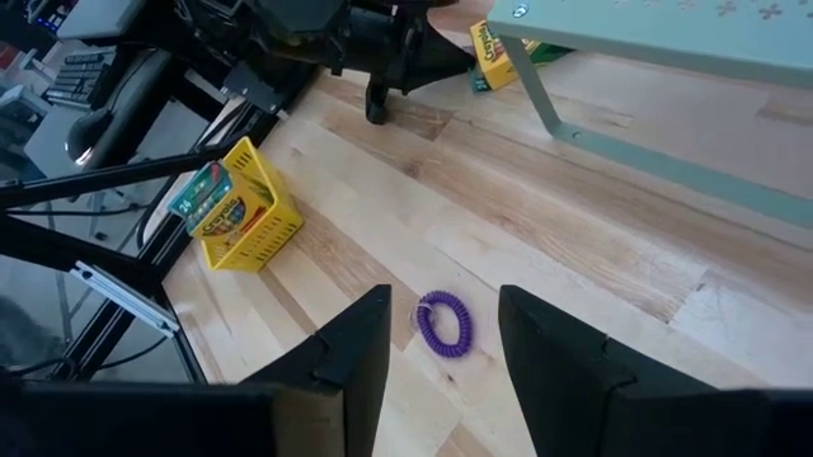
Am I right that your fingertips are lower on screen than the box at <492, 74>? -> Yes.
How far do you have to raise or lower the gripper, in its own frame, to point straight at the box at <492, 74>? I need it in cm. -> Up by 5.7 centimetres.
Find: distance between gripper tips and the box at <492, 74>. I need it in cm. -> Around 33.7 centimetres.
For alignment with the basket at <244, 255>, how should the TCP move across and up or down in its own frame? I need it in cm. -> Left by 19.6 centimetres, down by 13.6 centimetres.
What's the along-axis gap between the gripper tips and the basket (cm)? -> Around 33.2 centimetres.
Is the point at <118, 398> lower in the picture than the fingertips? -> Yes.
